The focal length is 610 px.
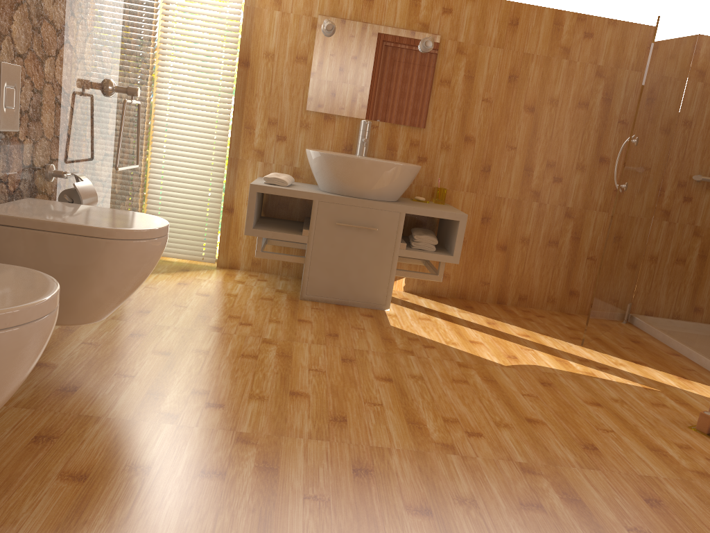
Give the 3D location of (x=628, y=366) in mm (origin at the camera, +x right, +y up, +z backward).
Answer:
(1315, -482, -2956)

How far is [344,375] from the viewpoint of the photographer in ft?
7.61

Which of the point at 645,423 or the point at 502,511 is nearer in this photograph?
the point at 502,511

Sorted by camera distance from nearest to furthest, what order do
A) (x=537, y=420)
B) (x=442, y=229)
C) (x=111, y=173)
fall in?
(x=537, y=420) → (x=111, y=173) → (x=442, y=229)

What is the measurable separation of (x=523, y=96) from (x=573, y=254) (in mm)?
1008

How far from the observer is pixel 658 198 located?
12.3 ft

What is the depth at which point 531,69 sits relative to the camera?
11.7ft

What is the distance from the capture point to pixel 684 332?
12.3ft

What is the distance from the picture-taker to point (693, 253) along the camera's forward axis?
12.6 feet

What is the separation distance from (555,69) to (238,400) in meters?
2.71

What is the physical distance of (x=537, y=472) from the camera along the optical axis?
180 centimetres

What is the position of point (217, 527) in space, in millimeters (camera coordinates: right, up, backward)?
(-302, -571, -1348)

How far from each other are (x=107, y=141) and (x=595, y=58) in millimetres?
2714

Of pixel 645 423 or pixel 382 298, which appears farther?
pixel 382 298

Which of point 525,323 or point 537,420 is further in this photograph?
point 525,323

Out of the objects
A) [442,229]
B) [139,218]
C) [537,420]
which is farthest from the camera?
[442,229]

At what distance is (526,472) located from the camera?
1.79 m

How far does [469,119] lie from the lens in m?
3.60

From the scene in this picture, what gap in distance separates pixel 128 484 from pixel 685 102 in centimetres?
364

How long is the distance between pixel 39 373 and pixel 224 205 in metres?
1.82

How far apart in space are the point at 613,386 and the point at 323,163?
173cm

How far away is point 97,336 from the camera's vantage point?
91.8 inches

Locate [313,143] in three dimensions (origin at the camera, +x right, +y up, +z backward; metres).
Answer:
(-0.24, 0.72, -3.57)
